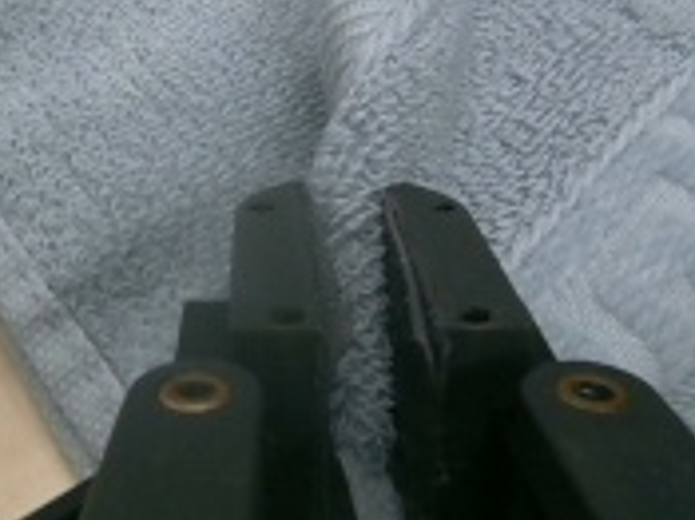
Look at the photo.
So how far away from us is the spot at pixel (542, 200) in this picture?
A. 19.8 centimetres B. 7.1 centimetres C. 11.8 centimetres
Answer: C
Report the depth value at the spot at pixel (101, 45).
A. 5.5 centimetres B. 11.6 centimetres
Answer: B
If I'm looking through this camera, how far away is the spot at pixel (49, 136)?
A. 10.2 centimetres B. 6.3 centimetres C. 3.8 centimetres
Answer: A
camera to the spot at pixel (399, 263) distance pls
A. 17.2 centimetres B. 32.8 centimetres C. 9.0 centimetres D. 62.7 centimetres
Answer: C
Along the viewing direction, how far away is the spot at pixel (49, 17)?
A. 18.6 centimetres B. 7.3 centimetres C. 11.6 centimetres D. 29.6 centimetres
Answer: C
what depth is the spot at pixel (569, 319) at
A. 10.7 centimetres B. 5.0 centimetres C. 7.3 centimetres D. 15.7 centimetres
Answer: A
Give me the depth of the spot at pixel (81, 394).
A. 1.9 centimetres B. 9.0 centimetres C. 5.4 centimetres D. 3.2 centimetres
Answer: B
